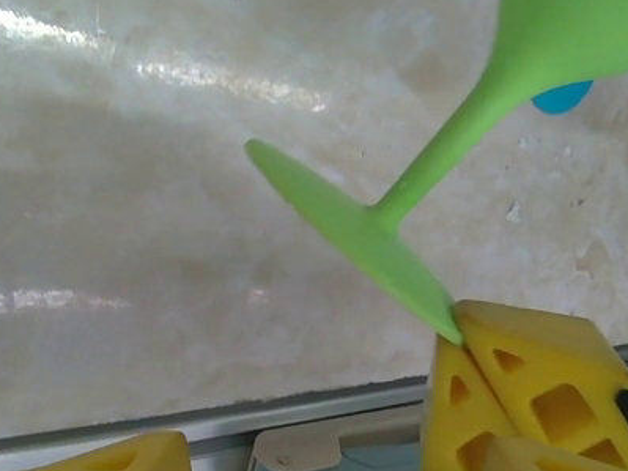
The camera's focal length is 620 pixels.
<question>Find the distance between point (490,287) and the camera. Use a full sentence.</question>
<answer>Seen from the camera, point (490,287) lies at a depth of 378 millimeters.</answer>
<question>Which of point (482,249) and point (63,81) is the camera farther from? Use a full sentence.</question>
<answer>Of point (482,249) and point (63,81), the one with the larger depth is point (482,249).</answer>
<question>Point (169,114) and point (365,381): which one is nearer to the camera? Use a full sentence.</question>
<answer>Between point (169,114) and point (365,381), the one that comes first in depth is point (169,114).</answer>
